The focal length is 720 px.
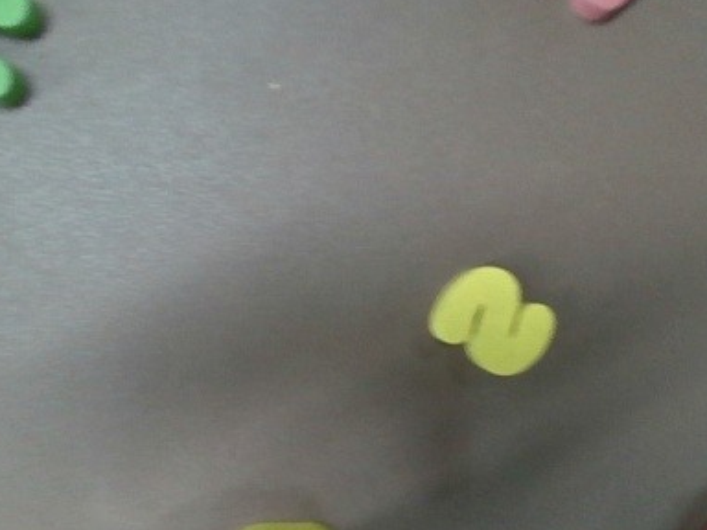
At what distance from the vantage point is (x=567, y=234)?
0.163m

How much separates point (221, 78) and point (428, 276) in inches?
2.42

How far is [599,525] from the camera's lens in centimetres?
16.6

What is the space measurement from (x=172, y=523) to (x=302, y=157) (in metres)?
0.086

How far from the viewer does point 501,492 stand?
0.163 meters

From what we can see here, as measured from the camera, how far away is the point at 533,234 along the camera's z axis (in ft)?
0.532

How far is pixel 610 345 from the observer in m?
0.165

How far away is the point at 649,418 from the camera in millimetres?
166

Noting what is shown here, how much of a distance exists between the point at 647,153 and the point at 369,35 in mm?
68

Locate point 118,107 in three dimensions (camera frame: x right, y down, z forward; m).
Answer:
(-0.049, -0.033, 0.152)

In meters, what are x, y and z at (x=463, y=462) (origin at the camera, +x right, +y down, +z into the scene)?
(0.025, 0.046, 0.162)

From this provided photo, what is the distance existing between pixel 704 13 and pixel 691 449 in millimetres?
101

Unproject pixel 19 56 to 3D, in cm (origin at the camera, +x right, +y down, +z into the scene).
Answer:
(-6.9, -4.3, 15.0)

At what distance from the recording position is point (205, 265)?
0.507 feet

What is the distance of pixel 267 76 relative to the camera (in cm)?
15.5

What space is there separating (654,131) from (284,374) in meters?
0.100

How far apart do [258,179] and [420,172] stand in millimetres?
35

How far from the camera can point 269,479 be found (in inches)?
6.18
